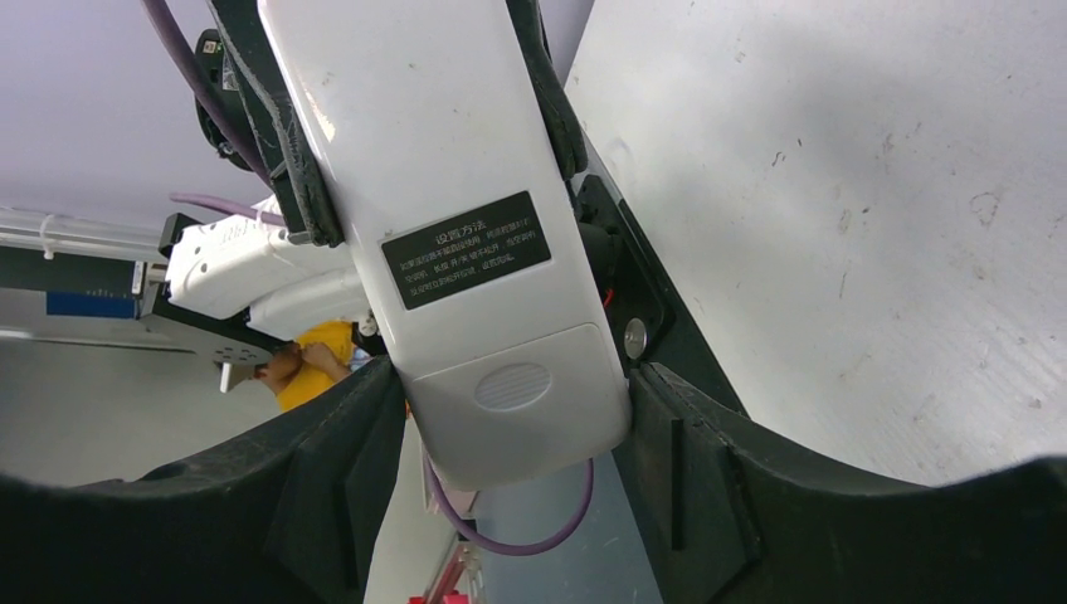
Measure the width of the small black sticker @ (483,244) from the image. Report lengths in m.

~0.016 m

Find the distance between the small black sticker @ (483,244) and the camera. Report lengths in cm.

~12.0 cm

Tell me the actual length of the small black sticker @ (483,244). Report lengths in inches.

~1.3 in

